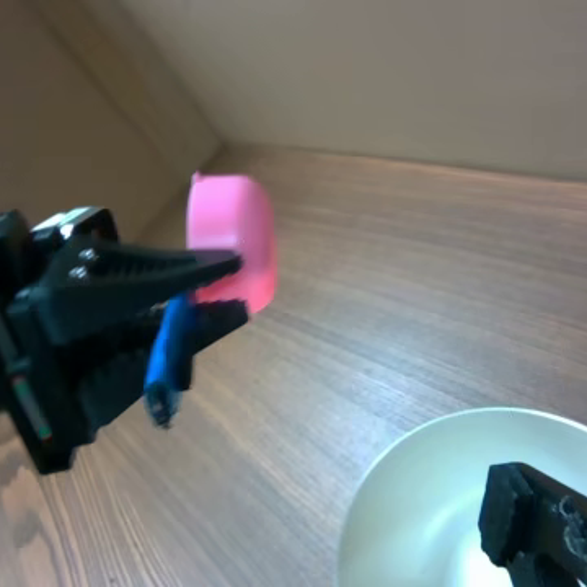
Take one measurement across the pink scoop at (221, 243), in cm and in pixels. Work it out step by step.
Actual size ≈ 4.1 cm
Edges: (188, 243), (274, 243)
Size in pixels = 274 - 188 = 86 px
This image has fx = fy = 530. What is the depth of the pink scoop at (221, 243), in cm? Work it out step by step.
Depth = focal length * actual size / size in pixels = 530 * 4.1 / 86 = 25.3 cm
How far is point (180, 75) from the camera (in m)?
0.87
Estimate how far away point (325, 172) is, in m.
0.72
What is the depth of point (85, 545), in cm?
55.8
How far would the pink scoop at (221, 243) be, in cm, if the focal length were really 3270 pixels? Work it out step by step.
Depth = focal length * actual size / size in pixels = 3270 * 4.1 / 86 = 155.9 cm
